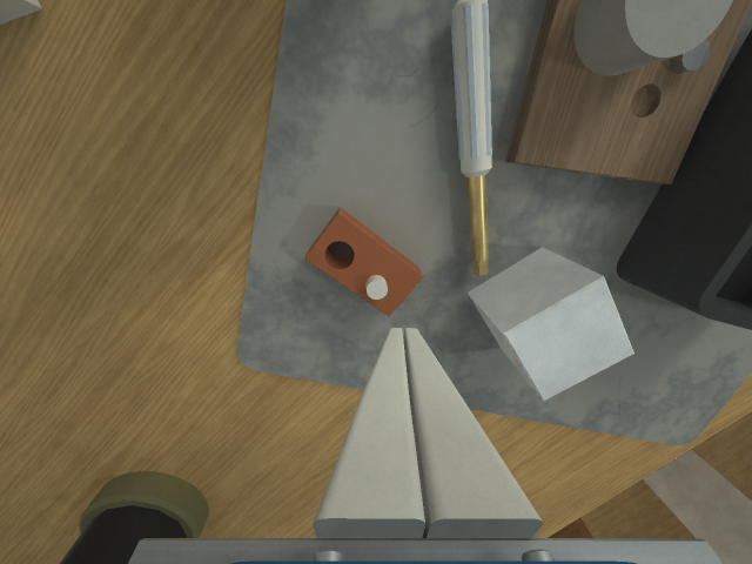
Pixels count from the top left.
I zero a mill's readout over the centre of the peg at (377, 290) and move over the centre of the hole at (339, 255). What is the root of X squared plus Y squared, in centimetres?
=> 2.7 cm
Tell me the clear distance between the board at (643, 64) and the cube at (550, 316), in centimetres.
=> 4.7 cm
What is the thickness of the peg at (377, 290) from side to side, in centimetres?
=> 1.2 cm
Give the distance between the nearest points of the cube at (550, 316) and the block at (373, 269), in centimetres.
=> 4.0 cm
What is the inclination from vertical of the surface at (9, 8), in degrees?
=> 0 degrees
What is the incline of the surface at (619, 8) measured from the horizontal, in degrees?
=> 88 degrees
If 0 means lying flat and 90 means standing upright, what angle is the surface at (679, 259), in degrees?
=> 90 degrees
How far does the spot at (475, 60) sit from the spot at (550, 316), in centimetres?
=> 13.0 cm
